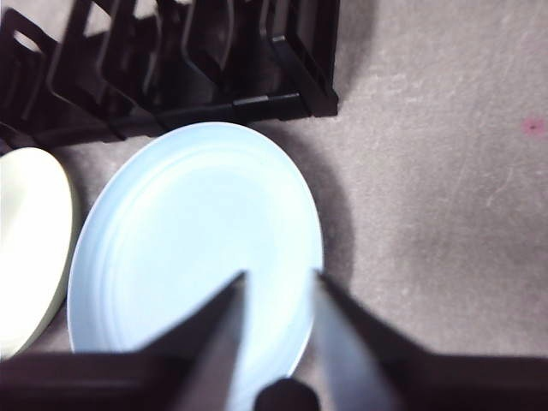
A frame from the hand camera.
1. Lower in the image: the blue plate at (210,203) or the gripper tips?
the gripper tips
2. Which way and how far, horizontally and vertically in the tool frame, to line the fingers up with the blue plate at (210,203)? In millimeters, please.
left by 51 millimeters, down by 30 millimeters
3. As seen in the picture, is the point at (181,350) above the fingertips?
no
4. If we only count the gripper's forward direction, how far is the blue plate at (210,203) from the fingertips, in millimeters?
150 millimeters
